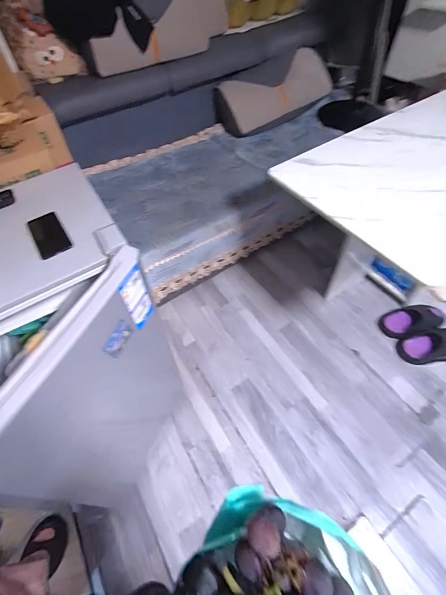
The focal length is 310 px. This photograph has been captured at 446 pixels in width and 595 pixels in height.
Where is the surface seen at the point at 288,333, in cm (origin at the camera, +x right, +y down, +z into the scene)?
(28.0, 13.3, 143.7)

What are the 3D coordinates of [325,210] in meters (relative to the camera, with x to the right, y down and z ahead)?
(0.293, -0.266, 0.890)

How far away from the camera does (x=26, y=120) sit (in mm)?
846

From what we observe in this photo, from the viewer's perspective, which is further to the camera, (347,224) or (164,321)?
(164,321)

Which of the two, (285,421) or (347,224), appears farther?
(285,421)

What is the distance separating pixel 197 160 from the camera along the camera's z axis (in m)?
1.468

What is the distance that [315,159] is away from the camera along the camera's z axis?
3.352 ft

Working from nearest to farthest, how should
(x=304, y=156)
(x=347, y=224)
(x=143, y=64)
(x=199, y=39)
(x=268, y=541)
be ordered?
(x=268, y=541)
(x=347, y=224)
(x=304, y=156)
(x=143, y=64)
(x=199, y=39)

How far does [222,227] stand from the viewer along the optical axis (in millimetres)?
1296

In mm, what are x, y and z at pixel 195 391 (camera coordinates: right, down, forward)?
(-122, 354, 1309)

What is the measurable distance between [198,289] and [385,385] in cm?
85.7

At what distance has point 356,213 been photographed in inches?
34.27

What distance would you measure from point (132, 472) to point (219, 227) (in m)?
0.949

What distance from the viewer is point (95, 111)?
3.904ft

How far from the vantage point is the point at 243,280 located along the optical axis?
1.562m

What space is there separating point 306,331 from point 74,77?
1503 millimetres

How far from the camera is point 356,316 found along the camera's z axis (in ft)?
4.801

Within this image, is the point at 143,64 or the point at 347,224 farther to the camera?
the point at 143,64

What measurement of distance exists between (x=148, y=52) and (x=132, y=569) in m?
1.869

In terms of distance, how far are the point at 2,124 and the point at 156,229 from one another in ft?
2.062

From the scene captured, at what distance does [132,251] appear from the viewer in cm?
62.9

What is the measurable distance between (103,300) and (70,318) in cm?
6.5

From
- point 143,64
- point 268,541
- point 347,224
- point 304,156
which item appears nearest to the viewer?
point 268,541
